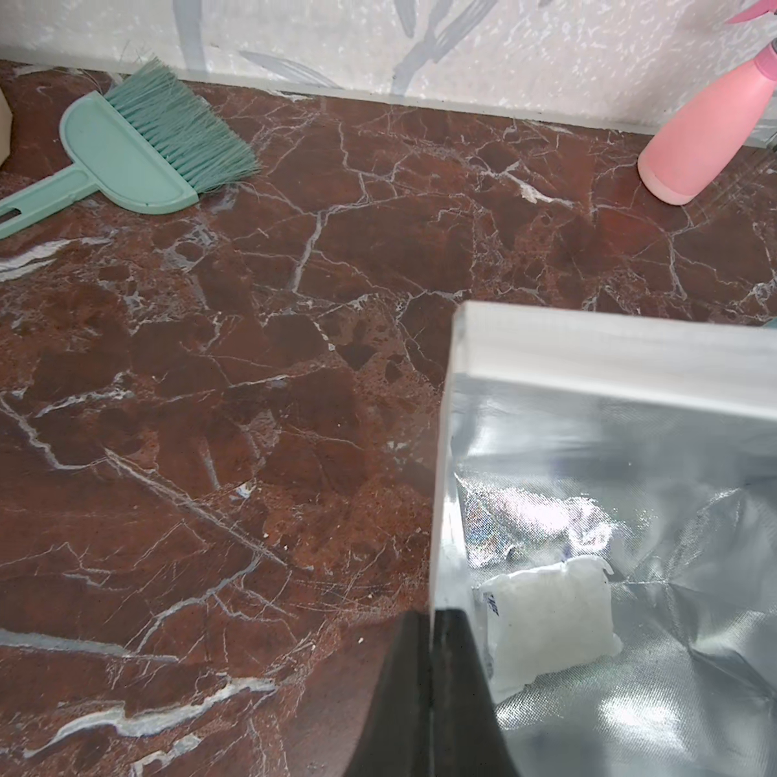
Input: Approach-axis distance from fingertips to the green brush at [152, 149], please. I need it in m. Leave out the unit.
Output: 0.341
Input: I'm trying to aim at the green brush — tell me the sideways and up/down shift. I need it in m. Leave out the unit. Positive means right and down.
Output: -0.232, -0.089
